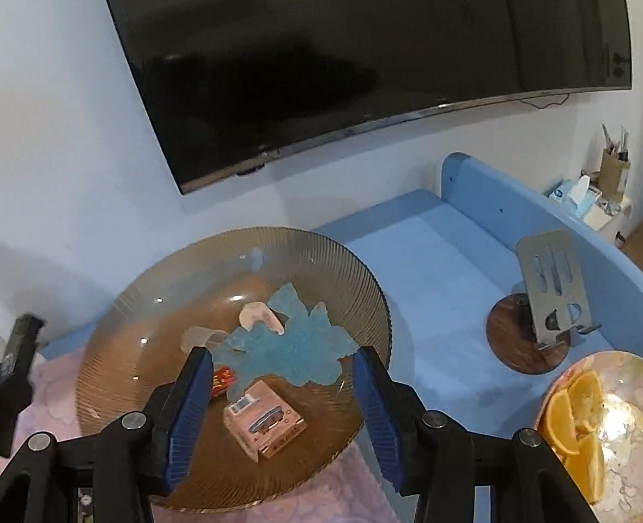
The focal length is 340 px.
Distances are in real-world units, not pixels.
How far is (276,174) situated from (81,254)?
26.9cm

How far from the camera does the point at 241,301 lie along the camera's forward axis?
33.9 cm

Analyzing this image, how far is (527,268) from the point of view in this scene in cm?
23.4

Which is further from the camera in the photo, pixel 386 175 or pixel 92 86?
pixel 386 175

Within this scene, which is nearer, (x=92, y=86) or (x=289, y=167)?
(x=92, y=86)

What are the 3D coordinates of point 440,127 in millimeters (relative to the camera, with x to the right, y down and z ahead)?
(183, -199, 454)

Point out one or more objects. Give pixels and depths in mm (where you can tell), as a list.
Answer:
- small red box (222, 379)
- blue table (429, 253): 395 mm
- round wooden coaster (516, 340): 273 mm
- television (358, 18): 228 mm
- metal phone stand (548, 286): 230 mm
- pink box (265, 419): 233 mm

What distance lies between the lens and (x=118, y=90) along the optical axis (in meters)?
0.264

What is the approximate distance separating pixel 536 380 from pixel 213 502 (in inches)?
10.95

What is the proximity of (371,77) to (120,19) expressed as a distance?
0.211m

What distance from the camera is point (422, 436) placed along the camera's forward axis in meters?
0.073

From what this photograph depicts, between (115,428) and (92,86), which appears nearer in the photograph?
(115,428)

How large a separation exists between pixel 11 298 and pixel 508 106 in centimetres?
85.0

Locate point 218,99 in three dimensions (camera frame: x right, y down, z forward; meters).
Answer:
(-0.076, -0.125, 0.227)

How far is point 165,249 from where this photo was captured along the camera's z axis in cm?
39.0

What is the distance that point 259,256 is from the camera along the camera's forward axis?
338 millimetres

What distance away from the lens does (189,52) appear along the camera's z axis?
0.198m

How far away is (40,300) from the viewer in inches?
13.39
